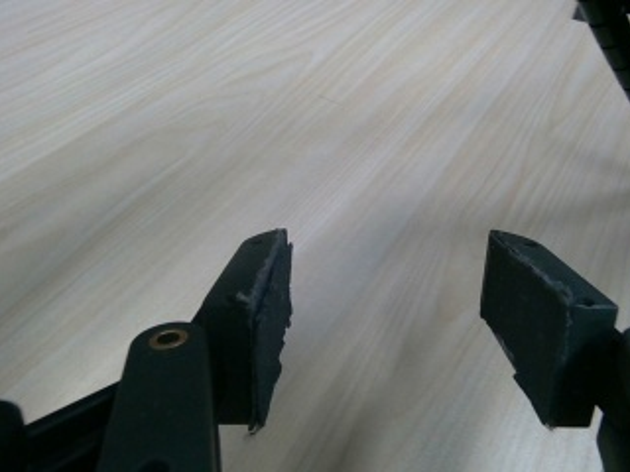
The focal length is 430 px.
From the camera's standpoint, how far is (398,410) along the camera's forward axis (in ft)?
0.492

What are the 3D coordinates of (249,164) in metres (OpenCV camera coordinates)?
(-0.035, -0.038, 0.233)

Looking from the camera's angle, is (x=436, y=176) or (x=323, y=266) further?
(x=436, y=176)

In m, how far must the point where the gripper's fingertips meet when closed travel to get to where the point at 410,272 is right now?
0.077

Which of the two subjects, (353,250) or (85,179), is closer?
(353,250)

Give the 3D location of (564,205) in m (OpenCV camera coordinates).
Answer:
(0.127, -0.016, 0.207)

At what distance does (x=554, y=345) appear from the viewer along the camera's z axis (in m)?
0.071

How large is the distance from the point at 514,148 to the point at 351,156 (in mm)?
94

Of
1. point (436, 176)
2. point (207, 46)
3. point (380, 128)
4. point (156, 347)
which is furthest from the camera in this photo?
point (207, 46)

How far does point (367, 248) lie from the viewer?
0.195 meters

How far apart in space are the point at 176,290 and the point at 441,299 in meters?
0.112

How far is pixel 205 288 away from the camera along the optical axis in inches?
7.29

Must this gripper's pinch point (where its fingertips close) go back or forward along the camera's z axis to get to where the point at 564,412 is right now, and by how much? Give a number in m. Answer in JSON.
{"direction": "back", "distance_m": 0.040}

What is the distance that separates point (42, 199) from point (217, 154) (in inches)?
3.42

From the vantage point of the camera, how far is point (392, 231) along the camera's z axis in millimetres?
201

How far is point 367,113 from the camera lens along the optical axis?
258 mm

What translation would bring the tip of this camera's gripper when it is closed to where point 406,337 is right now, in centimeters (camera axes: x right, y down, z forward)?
(1.7, 3.3, 5.5)

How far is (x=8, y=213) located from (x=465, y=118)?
0.812ft

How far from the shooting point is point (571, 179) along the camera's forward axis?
219 mm

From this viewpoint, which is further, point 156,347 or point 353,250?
point 353,250

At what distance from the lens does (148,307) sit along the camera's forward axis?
0.181 meters

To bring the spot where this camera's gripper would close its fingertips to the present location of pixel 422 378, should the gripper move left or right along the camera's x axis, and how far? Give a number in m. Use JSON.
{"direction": "right", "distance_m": 0.021}

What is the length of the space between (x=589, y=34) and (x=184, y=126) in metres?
0.313

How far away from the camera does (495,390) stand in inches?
5.99

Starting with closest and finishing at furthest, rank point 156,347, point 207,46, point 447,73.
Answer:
point 156,347
point 447,73
point 207,46

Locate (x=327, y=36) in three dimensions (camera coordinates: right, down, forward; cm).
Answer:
(1.0, -14.8, 31.7)

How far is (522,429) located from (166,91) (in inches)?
10.44
